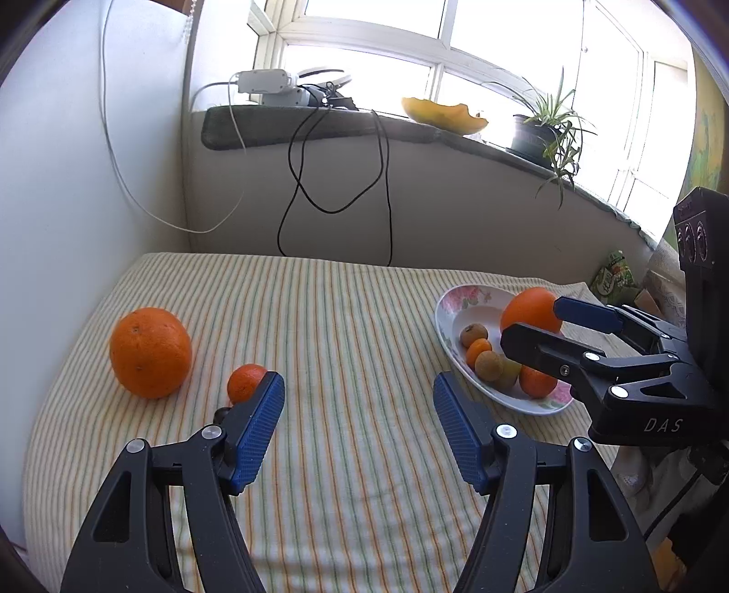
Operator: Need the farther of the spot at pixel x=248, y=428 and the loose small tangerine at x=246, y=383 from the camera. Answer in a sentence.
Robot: Given the spot at pixel x=248, y=428 and the loose small tangerine at x=246, y=383, the farther one from the lens is the loose small tangerine at x=246, y=383.
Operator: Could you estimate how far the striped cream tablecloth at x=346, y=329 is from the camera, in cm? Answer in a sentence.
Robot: The striped cream tablecloth at x=346, y=329 sits 26.5 cm from the camera.
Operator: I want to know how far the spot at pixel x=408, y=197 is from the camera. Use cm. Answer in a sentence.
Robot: The spot at pixel x=408, y=197 is at a depth of 49.6 cm.
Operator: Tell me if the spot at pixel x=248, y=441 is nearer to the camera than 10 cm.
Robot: yes
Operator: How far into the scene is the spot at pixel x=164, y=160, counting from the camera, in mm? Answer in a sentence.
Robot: Relative to the camera, the spot at pixel x=164, y=160 sits at a depth of 330 mm.
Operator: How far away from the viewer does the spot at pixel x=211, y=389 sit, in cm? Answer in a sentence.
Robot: From the lens, the spot at pixel x=211, y=389 is about 18.8 cm away.
